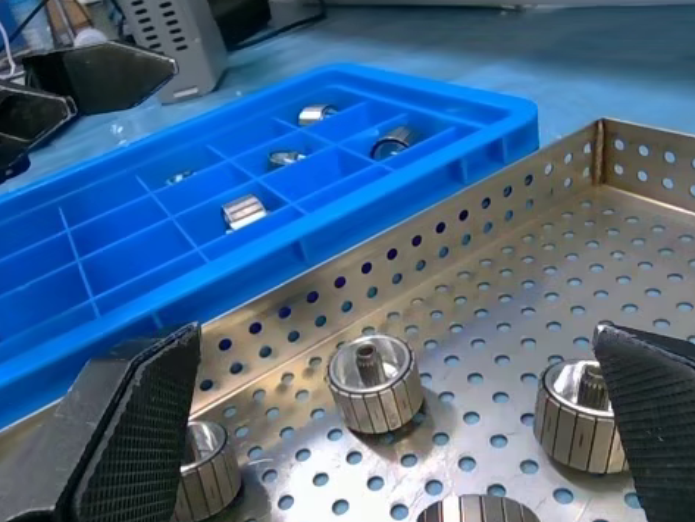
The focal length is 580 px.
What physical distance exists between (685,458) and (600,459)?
10.6 cm

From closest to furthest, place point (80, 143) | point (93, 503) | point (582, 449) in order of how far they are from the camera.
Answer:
point (93, 503)
point (582, 449)
point (80, 143)

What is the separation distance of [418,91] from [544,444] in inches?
9.75

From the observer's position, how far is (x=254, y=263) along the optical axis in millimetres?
235

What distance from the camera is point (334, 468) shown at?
0.201 m

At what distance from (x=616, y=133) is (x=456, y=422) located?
0.610ft

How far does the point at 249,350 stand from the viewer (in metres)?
0.242

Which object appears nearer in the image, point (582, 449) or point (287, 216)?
point (582, 449)

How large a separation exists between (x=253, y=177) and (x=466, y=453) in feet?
0.725

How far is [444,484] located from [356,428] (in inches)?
1.50

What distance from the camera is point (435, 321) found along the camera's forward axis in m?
0.256

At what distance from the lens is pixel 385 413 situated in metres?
0.202

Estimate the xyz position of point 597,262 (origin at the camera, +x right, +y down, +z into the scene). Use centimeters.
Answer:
(11.5, 0.1, 26.7)

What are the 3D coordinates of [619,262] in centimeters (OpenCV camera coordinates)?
(12.4, 0.1, 26.4)

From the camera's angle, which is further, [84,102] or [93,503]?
[84,102]

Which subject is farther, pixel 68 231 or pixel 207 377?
pixel 68 231

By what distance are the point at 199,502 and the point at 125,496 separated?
0.133 m

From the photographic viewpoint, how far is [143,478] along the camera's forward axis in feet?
0.240

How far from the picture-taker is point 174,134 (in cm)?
42.3

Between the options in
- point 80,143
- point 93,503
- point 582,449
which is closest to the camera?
point 93,503

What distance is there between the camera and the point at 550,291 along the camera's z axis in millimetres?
256

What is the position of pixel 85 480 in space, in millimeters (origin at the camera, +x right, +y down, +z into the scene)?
(-28, 24, 59)

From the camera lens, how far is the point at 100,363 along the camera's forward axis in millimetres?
79
